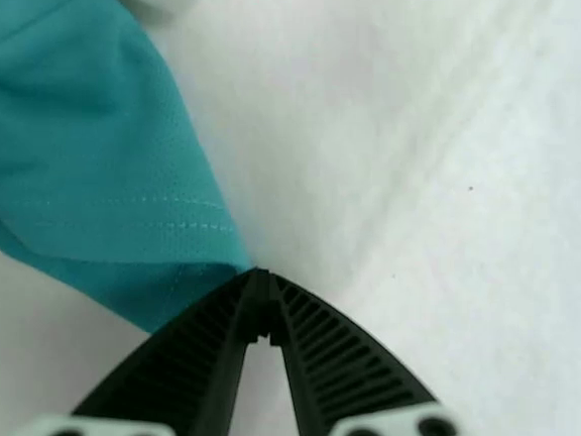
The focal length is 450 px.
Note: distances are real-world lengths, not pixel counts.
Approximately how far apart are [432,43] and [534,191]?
4.5 centimetres

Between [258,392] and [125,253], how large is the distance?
54mm

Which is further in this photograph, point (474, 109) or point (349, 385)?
point (474, 109)

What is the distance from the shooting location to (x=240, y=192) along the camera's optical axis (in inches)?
4.81

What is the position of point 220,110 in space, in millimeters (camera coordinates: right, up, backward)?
(-18, 28, -120)

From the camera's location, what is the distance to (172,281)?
4.93 inches

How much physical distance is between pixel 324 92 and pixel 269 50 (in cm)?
1.7

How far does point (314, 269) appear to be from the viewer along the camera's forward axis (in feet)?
0.404

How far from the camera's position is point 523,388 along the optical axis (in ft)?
0.400

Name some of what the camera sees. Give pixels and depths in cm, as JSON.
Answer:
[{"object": "teal shirt", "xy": [81, 148], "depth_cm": 11.4}]

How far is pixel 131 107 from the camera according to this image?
0.115 m

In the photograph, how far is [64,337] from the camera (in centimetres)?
13.3

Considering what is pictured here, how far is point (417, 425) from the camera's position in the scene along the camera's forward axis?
0.249 ft

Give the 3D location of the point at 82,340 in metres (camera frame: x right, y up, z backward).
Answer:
(-0.060, -0.036, -0.133)

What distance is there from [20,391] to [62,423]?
8.5cm

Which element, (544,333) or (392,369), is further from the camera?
(544,333)

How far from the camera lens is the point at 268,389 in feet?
0.423
